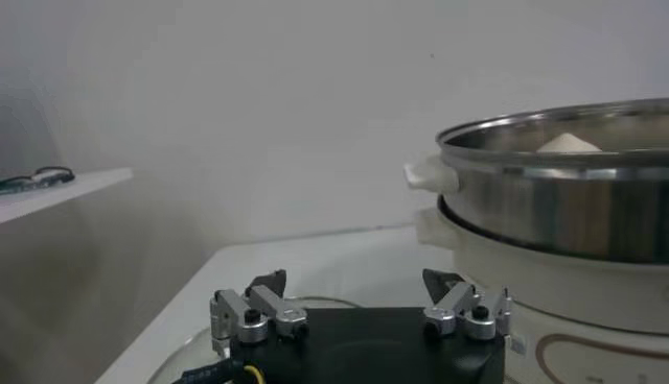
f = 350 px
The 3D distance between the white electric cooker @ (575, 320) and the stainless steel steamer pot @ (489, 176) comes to 11.9 centimetres.
